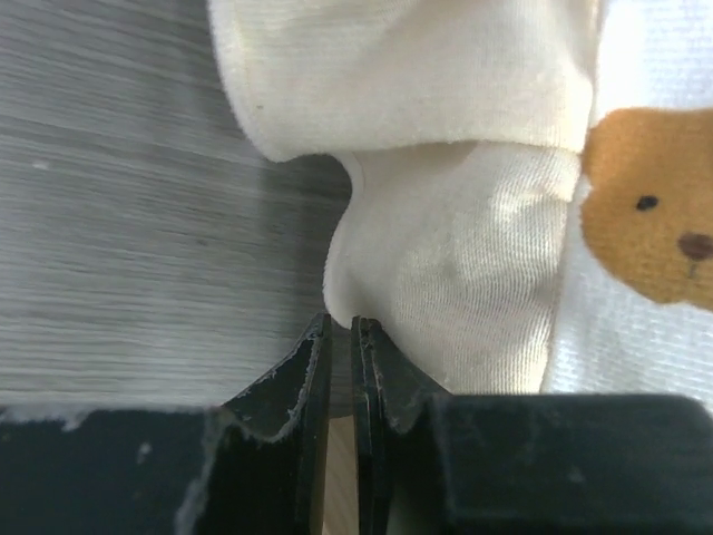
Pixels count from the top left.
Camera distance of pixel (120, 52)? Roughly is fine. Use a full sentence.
The z-distance from the camera to pixel (120, 52) is 7 in.

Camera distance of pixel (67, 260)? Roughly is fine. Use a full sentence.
The z-distance from the camera to pixel (67, 260) is 7 in.

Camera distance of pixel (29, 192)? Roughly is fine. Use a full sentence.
The z-distance from the camera to pixel (29, 192) is 7 in.

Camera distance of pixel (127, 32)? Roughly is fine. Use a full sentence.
The z-distance from the camera to pixel (127, 32) is 7 in.

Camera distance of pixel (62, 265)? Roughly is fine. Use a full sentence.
The z-distance from the camera to pixel (62, 265) is 7 in.

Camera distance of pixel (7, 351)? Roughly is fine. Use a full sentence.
The z-distance from the camera to pixel (7, 351) is 7 in.

